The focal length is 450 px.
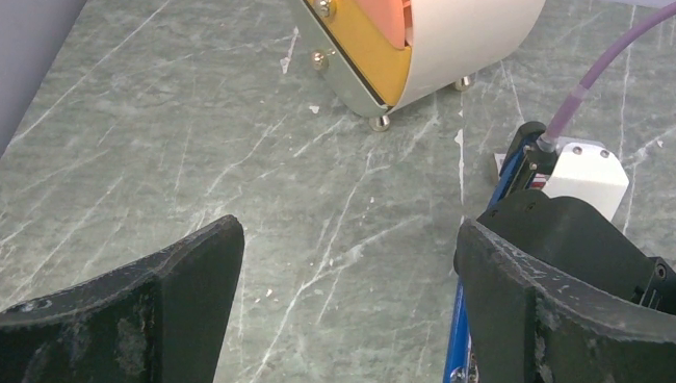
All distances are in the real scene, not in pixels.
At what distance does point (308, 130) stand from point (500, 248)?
435 millimetres

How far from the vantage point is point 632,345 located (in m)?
0.051

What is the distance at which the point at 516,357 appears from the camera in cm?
9.1

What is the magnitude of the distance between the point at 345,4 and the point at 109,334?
389mm

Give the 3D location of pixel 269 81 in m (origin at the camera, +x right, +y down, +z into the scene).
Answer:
(-0.084, -0.136, 0.559)

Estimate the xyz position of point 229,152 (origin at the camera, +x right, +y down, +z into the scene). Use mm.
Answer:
(-122, -44, 514)

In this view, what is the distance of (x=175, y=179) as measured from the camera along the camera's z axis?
19.60 inches

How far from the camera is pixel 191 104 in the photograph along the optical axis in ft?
1.770

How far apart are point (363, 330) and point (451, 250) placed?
12.5cm

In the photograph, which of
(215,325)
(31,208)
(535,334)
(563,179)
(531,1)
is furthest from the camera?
(31,208)

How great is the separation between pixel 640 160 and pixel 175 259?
59.2cm

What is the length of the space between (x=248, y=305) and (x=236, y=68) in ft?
0.962

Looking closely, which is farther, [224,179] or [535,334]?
[224,179]

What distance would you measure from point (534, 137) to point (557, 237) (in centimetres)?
21.4

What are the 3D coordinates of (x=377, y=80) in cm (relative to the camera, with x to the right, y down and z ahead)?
(3.8, -10.7, 42.8)

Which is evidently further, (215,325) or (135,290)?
(215,325)

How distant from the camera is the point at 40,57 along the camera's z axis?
22.35 inches

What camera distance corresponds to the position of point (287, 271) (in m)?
0.459

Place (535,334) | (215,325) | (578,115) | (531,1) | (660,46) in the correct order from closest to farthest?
1. (535,334)
2. (215,325)
3. (531,1)
4. (578,115)
5. (660,46)

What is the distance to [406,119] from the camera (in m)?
0.542

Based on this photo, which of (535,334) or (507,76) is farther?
(507,76)

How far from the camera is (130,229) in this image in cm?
47.3

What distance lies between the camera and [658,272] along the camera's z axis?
0.187m
